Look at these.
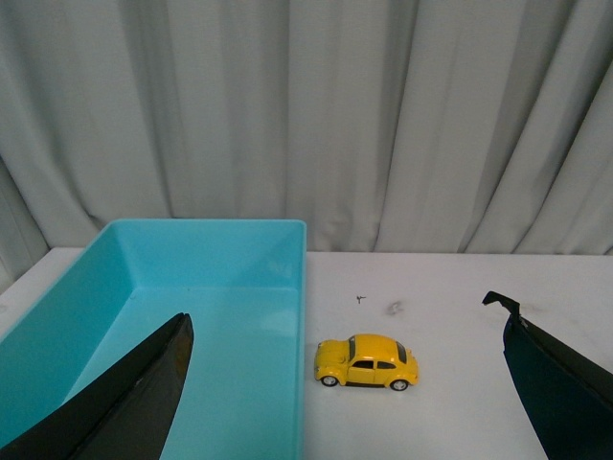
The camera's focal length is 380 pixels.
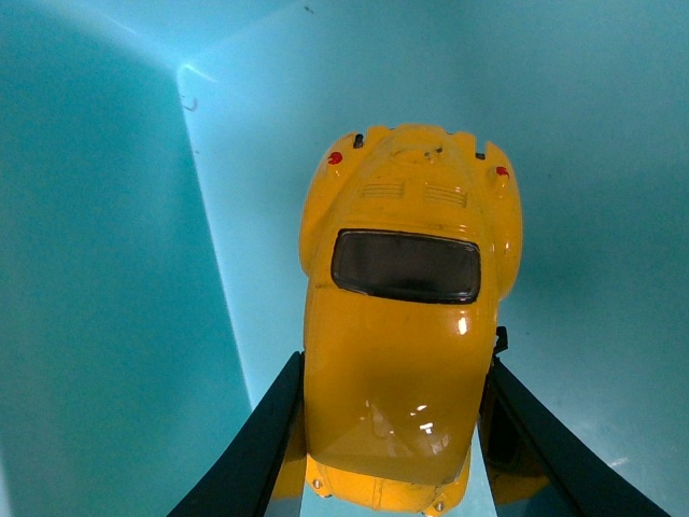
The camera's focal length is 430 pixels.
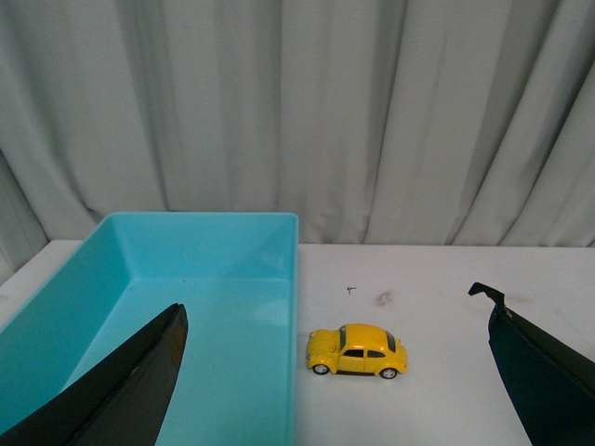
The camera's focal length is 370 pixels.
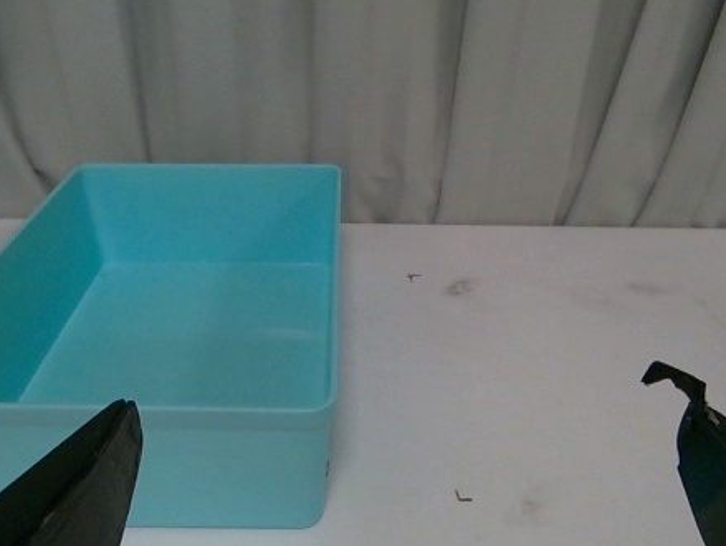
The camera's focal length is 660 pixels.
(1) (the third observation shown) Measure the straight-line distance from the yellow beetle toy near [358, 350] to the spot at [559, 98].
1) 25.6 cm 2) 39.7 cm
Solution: 2
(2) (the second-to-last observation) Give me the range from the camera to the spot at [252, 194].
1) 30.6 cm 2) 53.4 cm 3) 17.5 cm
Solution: 2
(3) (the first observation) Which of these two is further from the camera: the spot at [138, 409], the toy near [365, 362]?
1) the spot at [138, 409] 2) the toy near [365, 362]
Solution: 2
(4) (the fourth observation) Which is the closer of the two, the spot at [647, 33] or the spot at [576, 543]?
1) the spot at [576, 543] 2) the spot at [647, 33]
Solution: 1
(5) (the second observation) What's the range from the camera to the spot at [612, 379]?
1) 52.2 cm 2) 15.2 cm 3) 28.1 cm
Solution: 2
